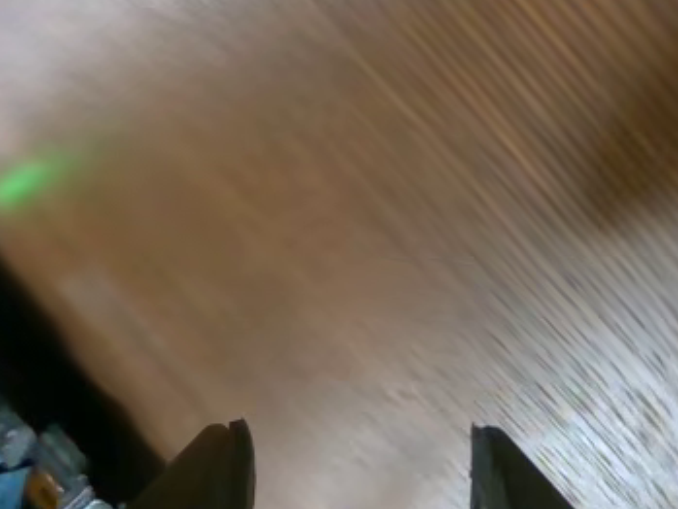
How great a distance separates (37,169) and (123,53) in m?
0.073

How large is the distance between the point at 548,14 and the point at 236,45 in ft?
0.208

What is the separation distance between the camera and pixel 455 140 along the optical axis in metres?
0.109

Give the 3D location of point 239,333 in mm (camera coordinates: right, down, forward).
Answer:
(-28, 22, 179)

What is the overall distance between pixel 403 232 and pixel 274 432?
0.097m

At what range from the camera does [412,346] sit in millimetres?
140

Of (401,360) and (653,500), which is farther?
(401,360)

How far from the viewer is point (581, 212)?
10.1 cm

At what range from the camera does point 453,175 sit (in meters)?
0.112

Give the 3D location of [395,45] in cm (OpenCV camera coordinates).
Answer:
(1.0, -3.6, 10.6)

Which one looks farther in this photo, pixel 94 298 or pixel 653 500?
pixel 94 298

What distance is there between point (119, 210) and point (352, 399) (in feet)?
0.285

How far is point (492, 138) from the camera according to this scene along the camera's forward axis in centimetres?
10.4

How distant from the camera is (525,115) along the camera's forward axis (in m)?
0.099

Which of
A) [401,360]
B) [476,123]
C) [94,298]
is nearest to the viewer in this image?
[476,123]

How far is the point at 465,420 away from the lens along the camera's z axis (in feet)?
0.468

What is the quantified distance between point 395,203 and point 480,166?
2.1 cm

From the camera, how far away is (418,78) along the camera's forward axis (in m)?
0.107

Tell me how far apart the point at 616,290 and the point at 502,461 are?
40 mm

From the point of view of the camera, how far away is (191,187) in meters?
0.159

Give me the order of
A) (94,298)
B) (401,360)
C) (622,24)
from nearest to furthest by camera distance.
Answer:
1. (622,24)
2. (401,360)
3. (94,298)

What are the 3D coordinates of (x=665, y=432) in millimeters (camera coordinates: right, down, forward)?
(58, 32, 113)

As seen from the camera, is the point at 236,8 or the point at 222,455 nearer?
the point at 222,455
